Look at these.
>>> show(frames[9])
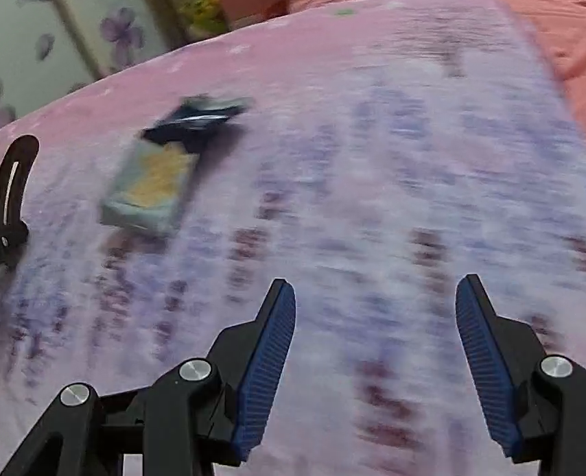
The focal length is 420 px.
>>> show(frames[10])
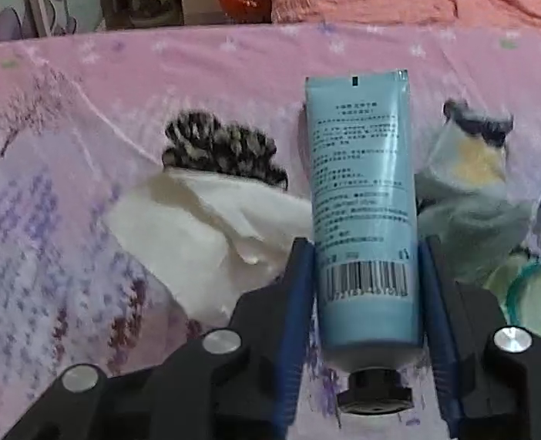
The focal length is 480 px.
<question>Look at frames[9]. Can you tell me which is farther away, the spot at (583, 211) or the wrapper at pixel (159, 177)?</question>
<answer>the wrapper at pixel (159, 177)</answer>
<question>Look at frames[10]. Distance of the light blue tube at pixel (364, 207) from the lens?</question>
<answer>0.110 meters</answer>
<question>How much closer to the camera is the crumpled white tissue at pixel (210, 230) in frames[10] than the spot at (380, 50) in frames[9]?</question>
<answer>0.066 meters</answer>
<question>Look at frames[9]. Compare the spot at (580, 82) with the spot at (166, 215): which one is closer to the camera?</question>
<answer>the spot at (166, 215)</answer>
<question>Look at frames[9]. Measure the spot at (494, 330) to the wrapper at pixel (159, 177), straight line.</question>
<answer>0.209 meters</answer>
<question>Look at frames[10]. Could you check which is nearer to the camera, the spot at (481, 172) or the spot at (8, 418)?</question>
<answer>the spot at (8, 418)</answer>
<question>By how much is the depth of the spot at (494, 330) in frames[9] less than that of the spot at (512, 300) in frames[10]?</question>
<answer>0.141 meters</answer>
